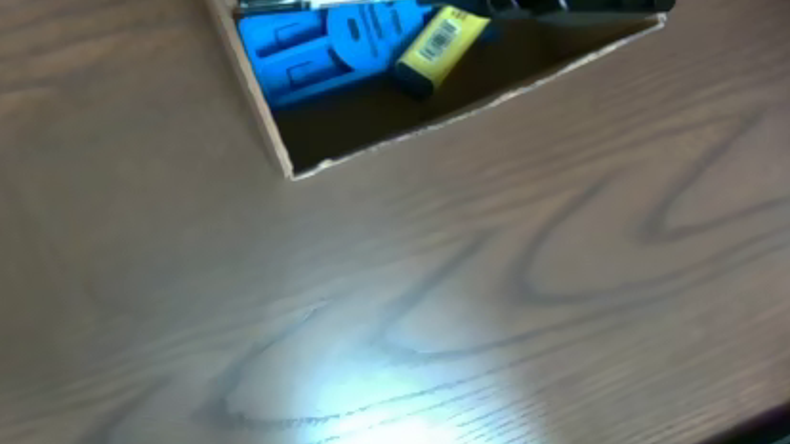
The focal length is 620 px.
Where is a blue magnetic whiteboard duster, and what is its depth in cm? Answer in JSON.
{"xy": [315, 50], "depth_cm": 34.5}
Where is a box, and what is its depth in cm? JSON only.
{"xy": [340, 126], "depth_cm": 37.2}
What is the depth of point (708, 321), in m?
0.414
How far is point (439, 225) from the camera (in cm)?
38.8
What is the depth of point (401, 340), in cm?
39.6
